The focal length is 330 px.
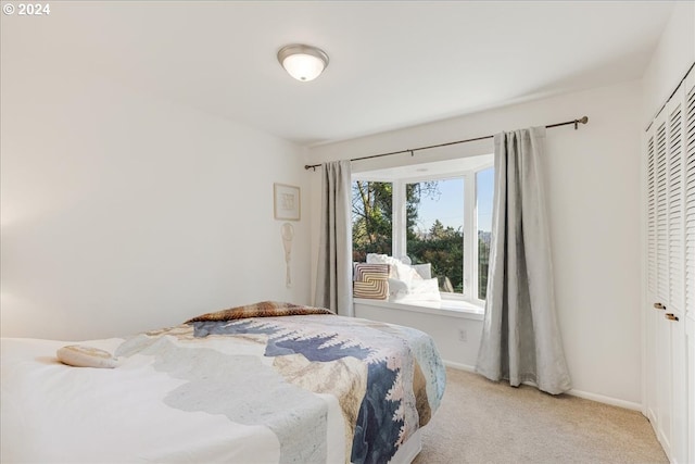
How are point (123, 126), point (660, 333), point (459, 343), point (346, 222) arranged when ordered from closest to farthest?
1. point (660, 333)
2. point (123, 126)
3. point (459, 343)
4. point (346, 222)

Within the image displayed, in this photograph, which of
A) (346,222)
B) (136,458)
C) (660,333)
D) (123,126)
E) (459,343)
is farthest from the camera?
(346,222)

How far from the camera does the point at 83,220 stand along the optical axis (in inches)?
86.0

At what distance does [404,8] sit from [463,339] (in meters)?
2.69

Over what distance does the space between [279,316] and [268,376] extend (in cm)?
107

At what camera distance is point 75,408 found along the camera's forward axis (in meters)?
1.01

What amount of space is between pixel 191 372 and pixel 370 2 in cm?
187

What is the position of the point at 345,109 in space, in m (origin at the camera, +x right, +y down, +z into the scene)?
(-0.01, -1.07, 2.85)

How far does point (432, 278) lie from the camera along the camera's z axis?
12.2ft

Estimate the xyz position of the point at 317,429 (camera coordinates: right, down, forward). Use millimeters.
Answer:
(-100, 660, 1090)

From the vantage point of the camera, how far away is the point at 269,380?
1.31 metres

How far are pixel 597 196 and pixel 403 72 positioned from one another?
1.71m

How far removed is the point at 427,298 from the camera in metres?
3.58

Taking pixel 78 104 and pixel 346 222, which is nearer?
pixel 78 104

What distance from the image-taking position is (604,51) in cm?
197

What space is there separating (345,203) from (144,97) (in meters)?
2.04

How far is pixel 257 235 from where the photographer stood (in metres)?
3.37

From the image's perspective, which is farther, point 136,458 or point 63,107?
point 63,107

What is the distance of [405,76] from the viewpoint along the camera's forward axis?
2.27 meters

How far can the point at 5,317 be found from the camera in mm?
1880

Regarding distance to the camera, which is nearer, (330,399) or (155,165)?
(330,399)

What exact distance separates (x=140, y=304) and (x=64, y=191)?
915 millimetres

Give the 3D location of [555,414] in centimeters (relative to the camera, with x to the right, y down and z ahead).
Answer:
(143, 125, 224)
